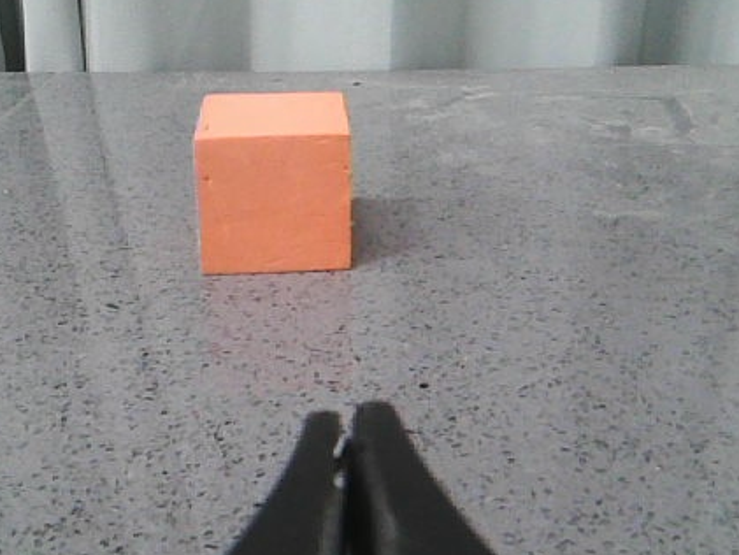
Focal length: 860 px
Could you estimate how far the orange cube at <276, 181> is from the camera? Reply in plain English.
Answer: The estimated depth of the orange cube at <276, 181> from the camera is 13.2 inches.
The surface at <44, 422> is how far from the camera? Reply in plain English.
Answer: The surface at <44, 422> lies at roughly 10.5 inches from the camera.
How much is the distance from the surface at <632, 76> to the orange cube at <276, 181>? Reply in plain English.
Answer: The distance from the surface at <632, 76> to the orange cube at <276, 181> is 15.7 inches.
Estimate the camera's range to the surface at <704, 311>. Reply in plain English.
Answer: The estimated depth of the surface at <704, 311> from the camera is 13.0 inches.
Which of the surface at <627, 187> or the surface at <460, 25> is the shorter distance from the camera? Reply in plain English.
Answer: Between the surface at <627, 187> and the surface at <460, 25>, the one that comes first in depth is the surface at <627, 187>.
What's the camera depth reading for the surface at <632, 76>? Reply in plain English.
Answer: The surface at <632, 76> has a depth from the camera of 25.2 inches.
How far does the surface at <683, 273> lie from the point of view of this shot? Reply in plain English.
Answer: From where the picture was taken, the surface at <683, 273> is about 14.1 inches away.
